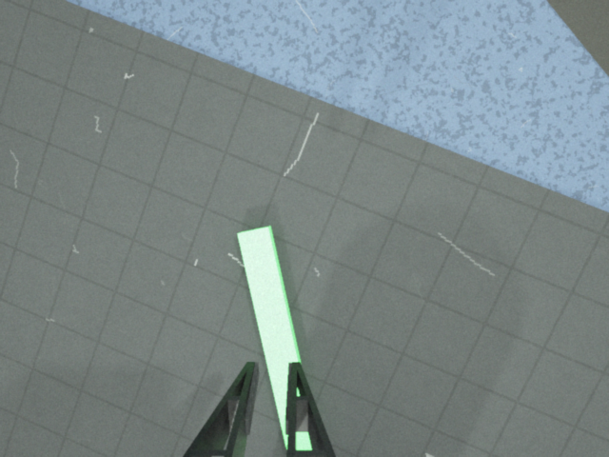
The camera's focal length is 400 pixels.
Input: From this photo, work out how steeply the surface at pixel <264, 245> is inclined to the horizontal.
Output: 0 degrees
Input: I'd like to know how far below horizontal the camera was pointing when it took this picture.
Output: 82 degrees
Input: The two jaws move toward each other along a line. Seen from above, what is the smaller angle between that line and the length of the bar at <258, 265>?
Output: 78 degrees
